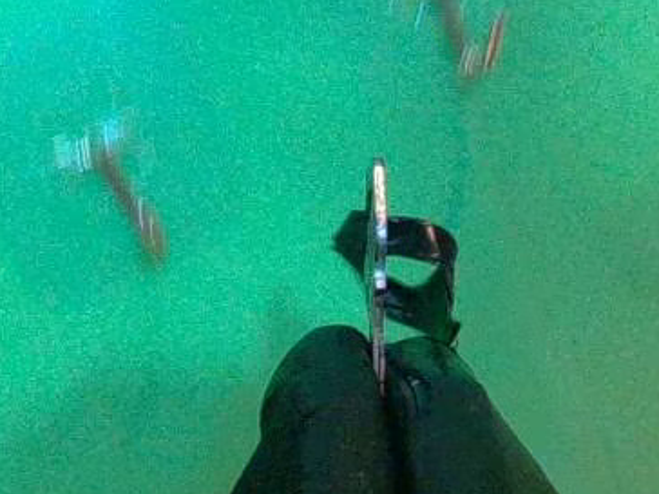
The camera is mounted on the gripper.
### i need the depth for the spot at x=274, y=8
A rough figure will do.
Its depth is about 6in.

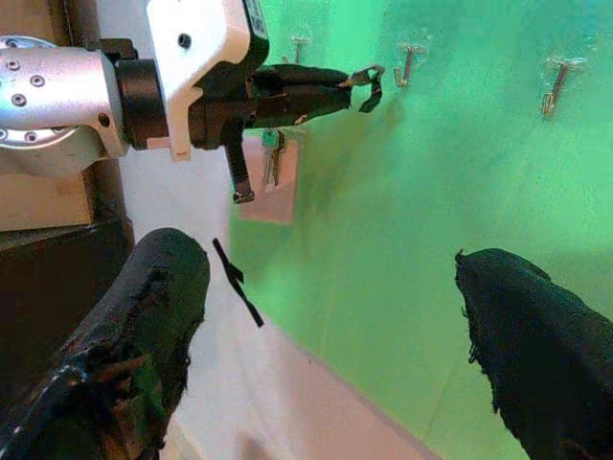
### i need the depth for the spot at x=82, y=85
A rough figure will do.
Its depth is about 7in.

